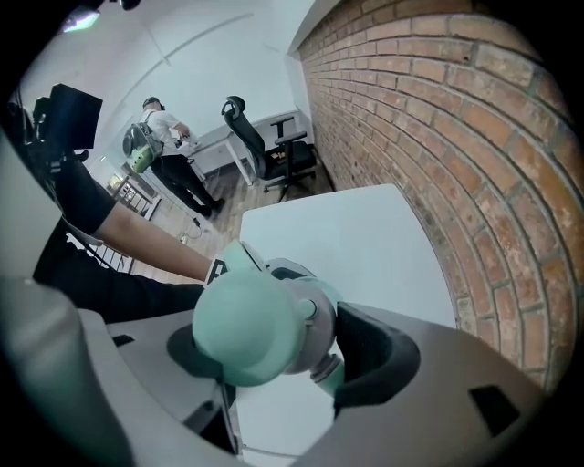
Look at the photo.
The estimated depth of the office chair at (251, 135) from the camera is 1.000 m.
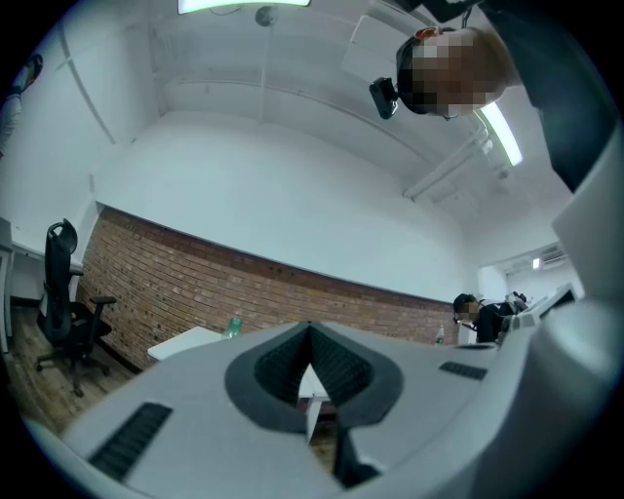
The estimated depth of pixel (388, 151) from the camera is 1.648 m.
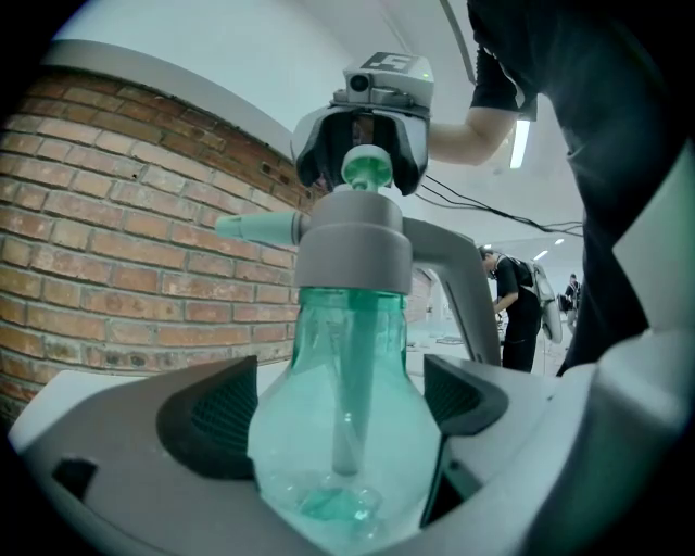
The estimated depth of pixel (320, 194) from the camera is 0.669 m.
